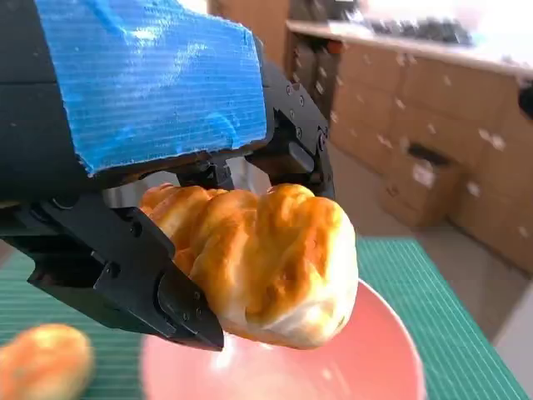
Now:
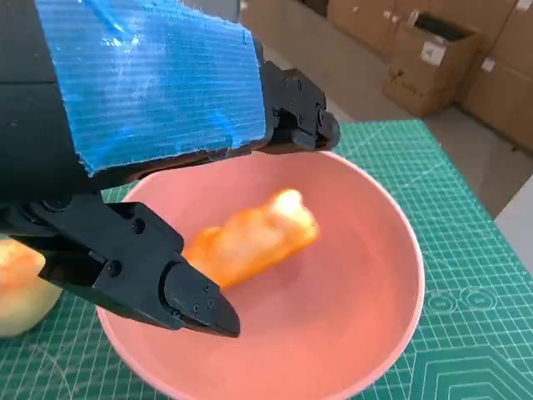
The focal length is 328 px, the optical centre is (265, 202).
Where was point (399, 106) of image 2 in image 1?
[395, 219]
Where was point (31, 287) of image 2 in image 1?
[69, 371]
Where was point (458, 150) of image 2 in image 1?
[454, 265]
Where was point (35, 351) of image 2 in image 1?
out of view
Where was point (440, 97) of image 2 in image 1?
[433, 214]
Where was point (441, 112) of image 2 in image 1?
[435, 227]
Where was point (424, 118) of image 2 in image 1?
[420, 234]
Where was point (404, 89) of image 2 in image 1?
[399, 205]
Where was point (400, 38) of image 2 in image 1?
[394, 161]
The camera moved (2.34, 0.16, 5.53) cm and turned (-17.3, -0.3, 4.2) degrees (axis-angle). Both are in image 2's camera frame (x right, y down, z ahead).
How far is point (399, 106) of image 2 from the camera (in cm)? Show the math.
Match in image 1: (395, 219)
Lens distortion: small
Without the rotation = (395, 219) rotated by (17.3, 0.3, -4.2) degrees = (399, 108)
Shift in y = 108 − 106 = 2 px, too small to triangulate
Depth by eye ≈ 172.2 cm
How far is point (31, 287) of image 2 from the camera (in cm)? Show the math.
Match in image 1: (69, 371)
Lens distortion: small
Without the rotation = (69, 371) rotated by (17.3, 0.3, -4.2) degrees = (99, 271)
Shift in x = 99 − 31 = 68 px
Pixels from centre = 99 − 265 = -166 px
Depth = (focal length × move right − pixels from centre × move ahead) ÷ shift = (328 × 2.34 − (-166) × 5.53) ÷ 68 = (767.52 − (-917.98)) ÷ 68 = 1685.5 ÷ 68 = 24.8 cm
